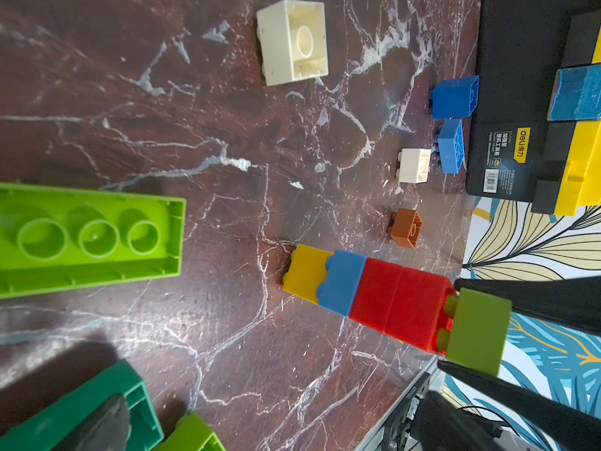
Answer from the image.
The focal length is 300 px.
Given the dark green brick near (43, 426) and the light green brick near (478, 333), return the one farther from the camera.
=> The light green brick
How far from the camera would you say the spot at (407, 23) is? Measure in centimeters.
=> 29.2 cm
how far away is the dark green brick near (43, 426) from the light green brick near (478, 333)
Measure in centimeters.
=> 17.1 cm
